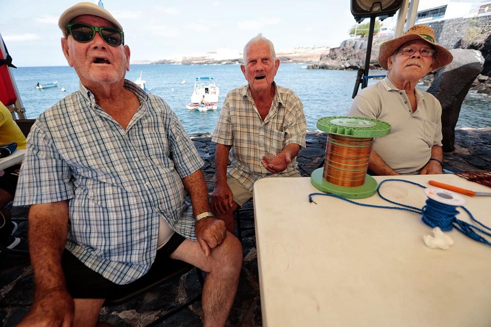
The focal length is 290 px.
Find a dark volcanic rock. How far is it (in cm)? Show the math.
Pixel: (455, 89)
Opposite edges: (443, 150), (466, 49)
Apparent span = sqrt((466 - 443)^2 + (150 - 49)^2) = 104 px
True span: about 80.4 cm
Depth = focal length * true span / apparent span = 290 * 80.4 / 104 = 224.2 cm
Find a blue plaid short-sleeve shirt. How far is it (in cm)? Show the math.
Pixel: (111, 179)
Opposite edges: (63, 99), (154, 257)
Apparent span = sqrt((154 - 63)^2 + (257 - 99)^2) = 182 px
True span: about 52.4 cm
Depth = focal length * true span / apparent span = 290 * 52.4 / 182 = 83.5 cm
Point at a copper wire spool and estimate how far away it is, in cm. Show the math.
Pixel: (346, 160)
Opposite edges: (338, 184), (354, 137)
Apparent span = sqrt((354 - 338)^2 + (184 - 137)^2) = 50 px
True span: about 12.6 cm
Depth = focal length * true span / apparent span = 290 * 12.6 / 50 = 73.1 cm
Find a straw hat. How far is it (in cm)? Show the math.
Pixel: (417, 36)
Opposite edges: (380, 44), (451, 53)
Apparent span = sqrt((451 - 380)^2 + (53 - 44)^2) = 72 px
True span: about 28.7 cm
Depth = focal length * true span / apparent span = 290 * 28.7 / 72 = 115.6 cm
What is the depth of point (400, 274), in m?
0.522
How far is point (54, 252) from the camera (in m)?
0.737
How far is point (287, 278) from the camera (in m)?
0.512
